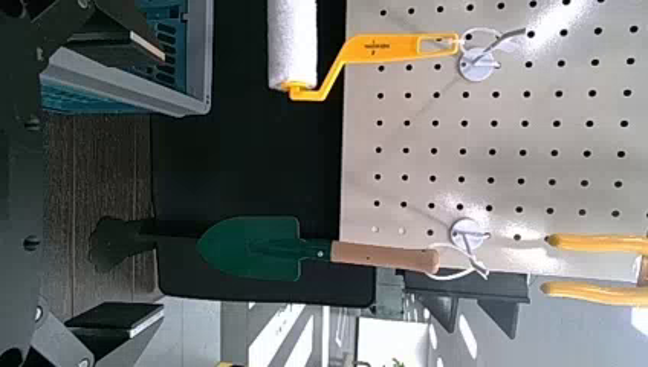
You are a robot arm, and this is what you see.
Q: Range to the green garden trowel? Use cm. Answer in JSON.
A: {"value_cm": 28.9}
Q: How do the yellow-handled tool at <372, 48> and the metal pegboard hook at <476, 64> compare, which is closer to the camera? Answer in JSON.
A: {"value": "yellow-handled tool"}
